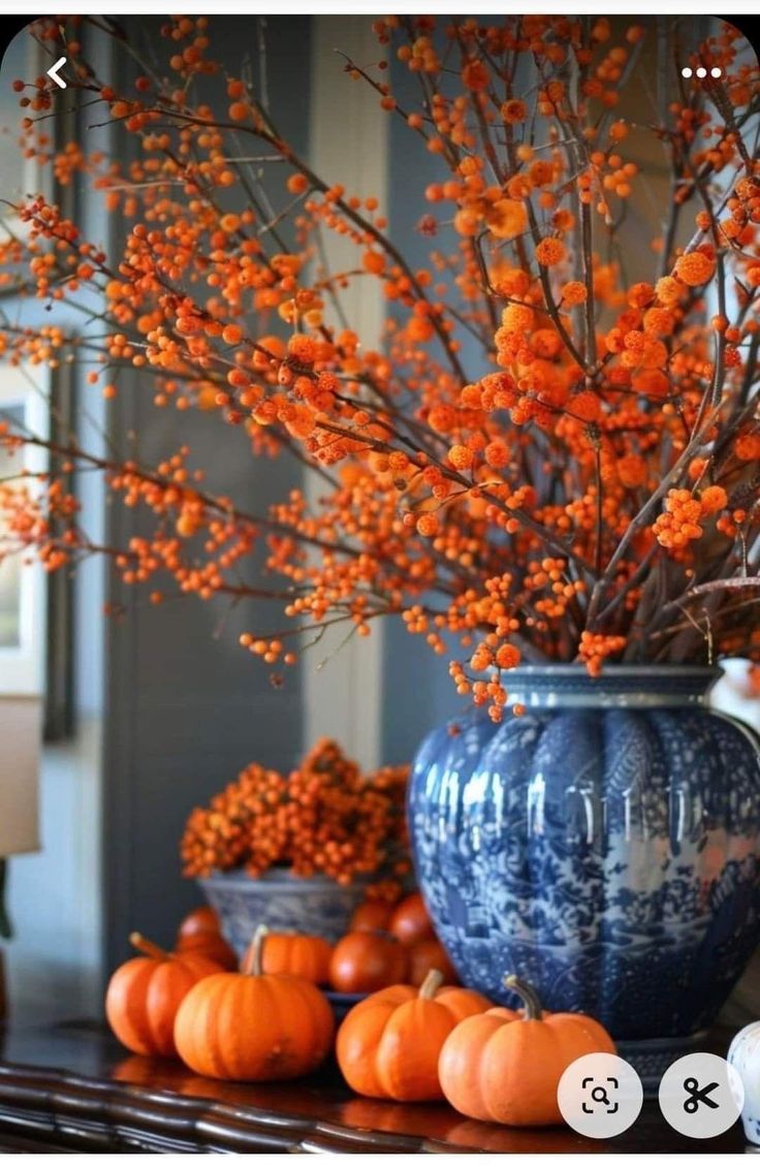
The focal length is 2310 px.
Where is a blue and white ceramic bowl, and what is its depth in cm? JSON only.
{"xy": [282, 905], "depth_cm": 180.6}
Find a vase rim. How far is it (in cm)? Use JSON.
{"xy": [610, 685], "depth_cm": 152.0}
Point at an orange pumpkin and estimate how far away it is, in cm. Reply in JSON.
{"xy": [515, 1060], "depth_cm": 142.2}
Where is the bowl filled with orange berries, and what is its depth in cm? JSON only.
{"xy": [298, 846], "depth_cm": 180.2}
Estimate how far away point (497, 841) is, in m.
1.505
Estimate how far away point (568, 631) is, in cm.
153.9
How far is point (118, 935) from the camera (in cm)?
194.6
